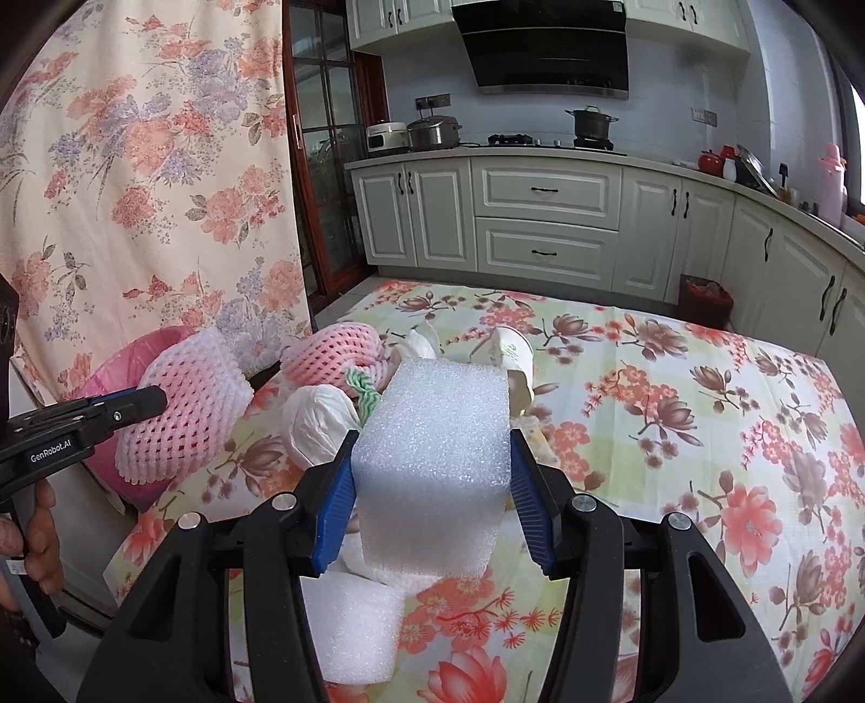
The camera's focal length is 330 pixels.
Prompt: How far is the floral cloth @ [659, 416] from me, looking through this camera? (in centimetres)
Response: The depth is 26.1 cm.

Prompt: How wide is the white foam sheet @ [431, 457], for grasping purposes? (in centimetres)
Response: I'd estimate 5.0 cm.

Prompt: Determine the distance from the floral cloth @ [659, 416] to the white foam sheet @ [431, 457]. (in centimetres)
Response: Around 26.6 cm.

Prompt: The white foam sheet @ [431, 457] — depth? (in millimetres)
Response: 104 mm.

